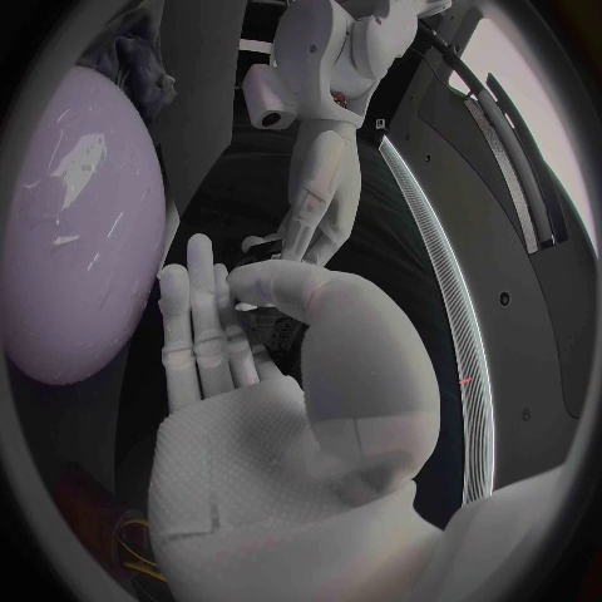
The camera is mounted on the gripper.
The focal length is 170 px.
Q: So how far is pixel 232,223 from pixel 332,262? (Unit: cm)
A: About 54.3 centimeters.
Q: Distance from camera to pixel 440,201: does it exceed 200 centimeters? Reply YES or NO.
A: NO.
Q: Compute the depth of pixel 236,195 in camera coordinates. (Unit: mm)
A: Somewhere near 862 millimeters.
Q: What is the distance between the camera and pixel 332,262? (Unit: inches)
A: I'd estimate 34.4 inches.
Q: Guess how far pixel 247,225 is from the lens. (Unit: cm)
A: Somewhere near 79.9 centimeters.
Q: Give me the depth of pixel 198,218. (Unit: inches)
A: 28.9 inches.
